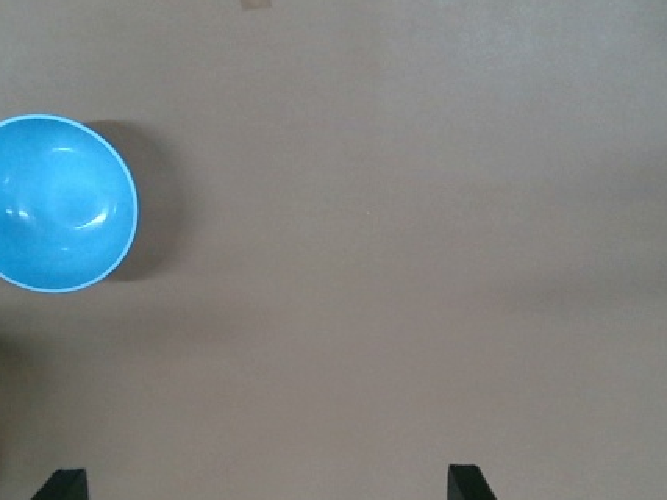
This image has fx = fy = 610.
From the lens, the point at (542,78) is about 0.504 meters away.
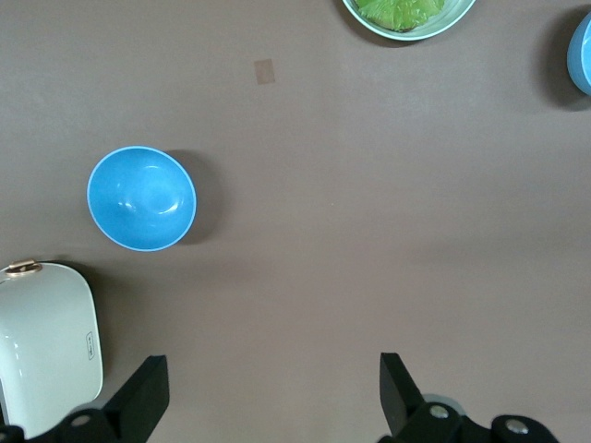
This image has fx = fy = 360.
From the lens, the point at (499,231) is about 0.538 meters away.
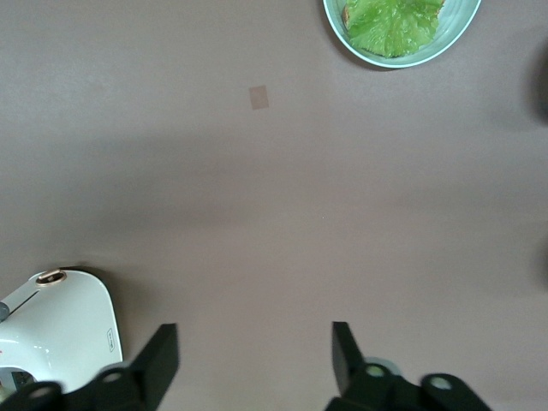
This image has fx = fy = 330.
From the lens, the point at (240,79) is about 0.450 meters away.
